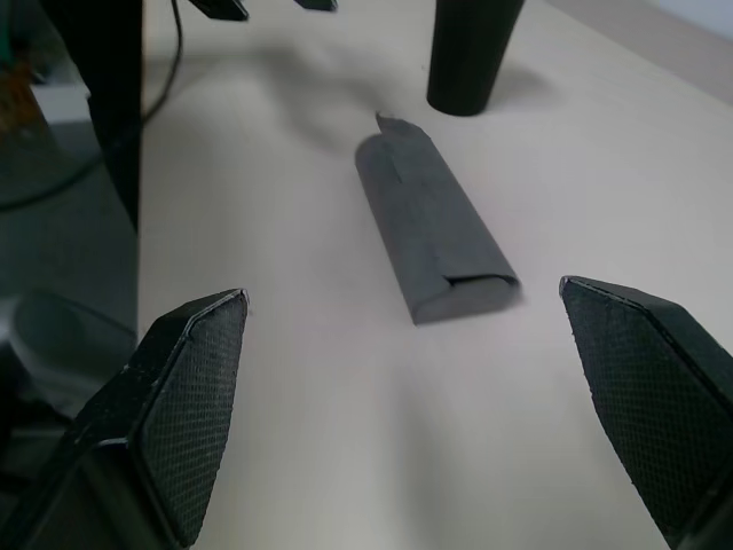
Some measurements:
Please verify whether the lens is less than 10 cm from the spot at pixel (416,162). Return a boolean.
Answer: False
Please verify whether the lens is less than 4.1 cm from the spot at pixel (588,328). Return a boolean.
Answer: False
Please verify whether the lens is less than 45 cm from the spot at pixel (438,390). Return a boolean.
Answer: True
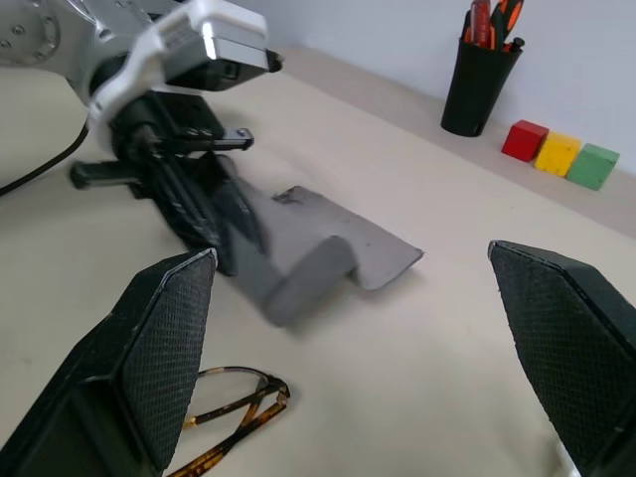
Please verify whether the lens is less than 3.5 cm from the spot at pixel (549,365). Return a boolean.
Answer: False
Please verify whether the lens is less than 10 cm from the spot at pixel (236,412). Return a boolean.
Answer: False
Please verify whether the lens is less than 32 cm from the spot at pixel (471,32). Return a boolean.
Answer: False
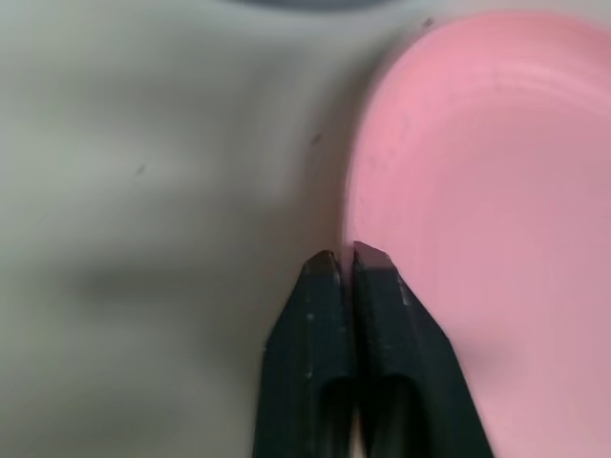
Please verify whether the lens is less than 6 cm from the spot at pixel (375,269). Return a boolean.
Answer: False
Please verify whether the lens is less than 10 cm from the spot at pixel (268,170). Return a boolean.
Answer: False
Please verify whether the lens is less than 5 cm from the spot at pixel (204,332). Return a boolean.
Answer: False
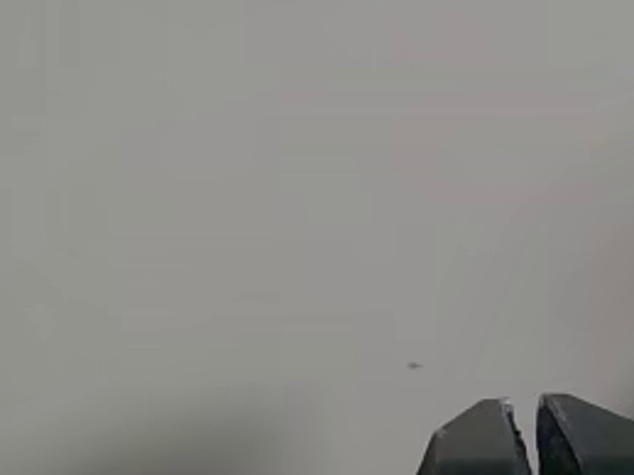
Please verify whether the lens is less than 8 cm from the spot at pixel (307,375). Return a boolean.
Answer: False
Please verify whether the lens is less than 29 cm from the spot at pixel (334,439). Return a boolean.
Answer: True
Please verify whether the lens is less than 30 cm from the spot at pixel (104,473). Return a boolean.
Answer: True
